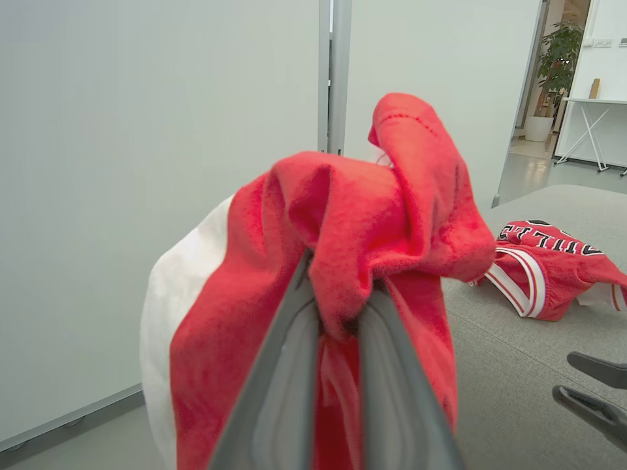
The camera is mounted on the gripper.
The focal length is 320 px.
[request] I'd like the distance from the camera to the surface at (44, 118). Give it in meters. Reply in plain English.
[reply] The z-distance from the camera to the surface at (44, 118) is 0.428 meters.
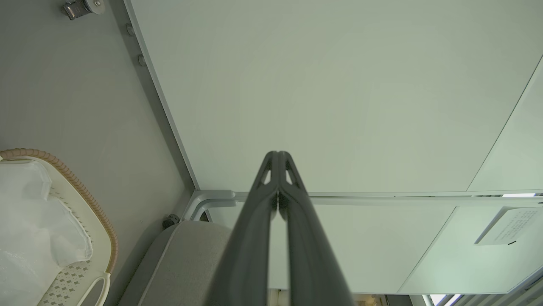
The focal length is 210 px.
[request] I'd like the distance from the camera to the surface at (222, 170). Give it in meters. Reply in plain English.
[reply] The z-distance from the camera to the surface at (222, 170) is 0.854 meters.
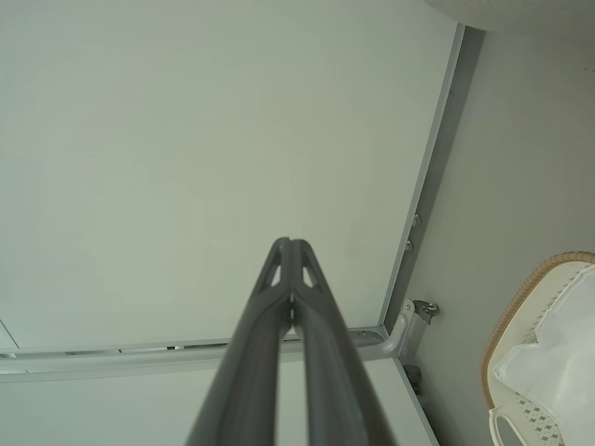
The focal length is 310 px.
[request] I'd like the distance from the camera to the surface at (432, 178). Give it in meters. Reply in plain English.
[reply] The z-distance from the camera to the surface at (432, 178) is 0.845 meters.
